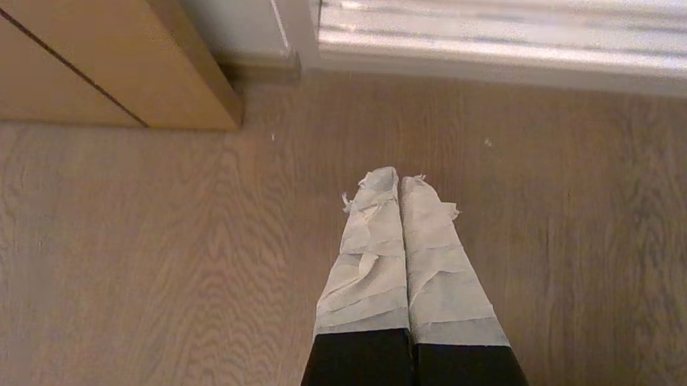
**Question:** Is the wooden plank floor near (91, 258) less than 40 centimeters from the camera?
**Answer:** No

**Question:** I need to know if the spot at pixel (48, 178) is closer than 30 centimeters to the camera.
**Answer:** No

**Question:** From the camera, how far is the spot at pixel (356, 135), in cm?
**Answer:** 71 centimeters

**Question:** The spot at pixel (242, 5) further away than the spot at pixel (532, 25)?
**Answer:** No

